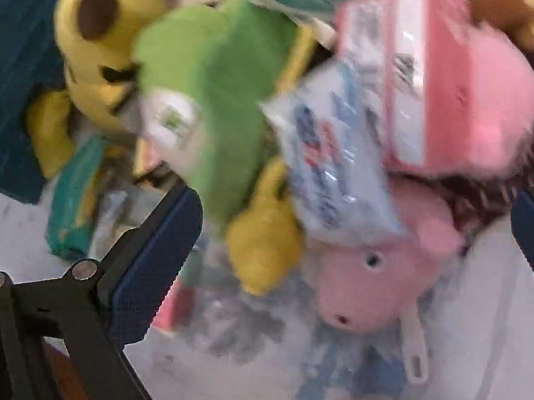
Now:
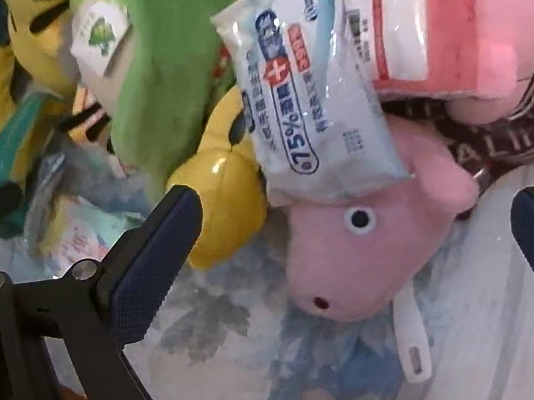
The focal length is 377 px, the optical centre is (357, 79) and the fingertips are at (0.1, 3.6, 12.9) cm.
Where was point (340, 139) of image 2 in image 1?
[357, 207]
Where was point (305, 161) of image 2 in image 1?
[332, 220]
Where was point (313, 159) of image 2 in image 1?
[338, 219]
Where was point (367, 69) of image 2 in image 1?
[379, 154]
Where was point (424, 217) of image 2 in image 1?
[420, 262]
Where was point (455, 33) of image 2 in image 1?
[448, 125]
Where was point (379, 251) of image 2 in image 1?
[387, 284]
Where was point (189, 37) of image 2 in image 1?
[242, 120]
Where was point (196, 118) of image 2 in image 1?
[249, 181]
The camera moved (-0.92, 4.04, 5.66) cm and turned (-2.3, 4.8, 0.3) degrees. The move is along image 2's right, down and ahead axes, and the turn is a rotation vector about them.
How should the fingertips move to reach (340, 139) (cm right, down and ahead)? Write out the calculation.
In image 1: (357, 207)
Lens distortion: too large to triangulate
Estimated depth: about 14.9 cm
Right of the camera = (x - centre x) * depth / focal length = (340 - 357) * 14.9 / 377 = -0.7 cm
Down from the camera = (y - centre y) * depth / focal length = (139 - 79) * 14.9 / 377 = 2.4 cm
Offset = (right, down, depth) - fingertips = (-0.7, 2.4, 14.9) - (0.1, 3.6, 12.9) = (-0.8, -1.2, 2.0) cm
Between the fingers? no
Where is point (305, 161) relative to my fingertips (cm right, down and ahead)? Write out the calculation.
In image 1: (332, 220)
Lens distortion: too large to triangulate
Estimated depth: about 15.3 cm
Right of the camera = (x - centre x) * depth / focal length = (305 - 357) * 15.3 / 377 = -2.1 cm
Down from the camera = (y - centre y) * depth / focal length = (161 - 79) * 15.3 / 377 = 3.3 cm
Offset = (right, down, depth) - fingertips = (-2.1, 3.3, 15.3) - (0.1, 3.6, 12.9) = (-2.2, -0.3, 2.4) cm
Between the fingers? no
